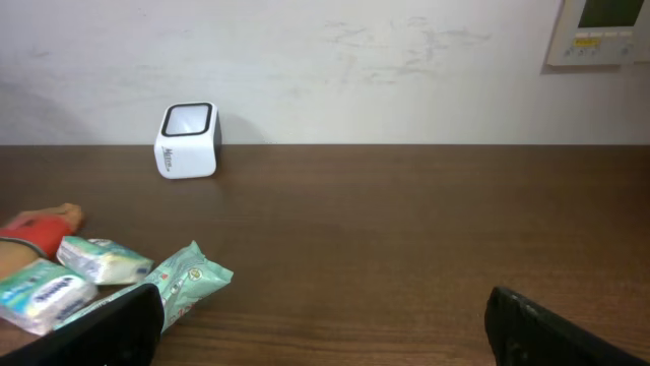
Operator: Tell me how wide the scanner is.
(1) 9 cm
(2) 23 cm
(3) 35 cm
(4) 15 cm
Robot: 1
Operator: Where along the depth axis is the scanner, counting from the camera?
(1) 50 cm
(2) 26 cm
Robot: 1
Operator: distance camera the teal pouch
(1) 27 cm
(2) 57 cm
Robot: 1
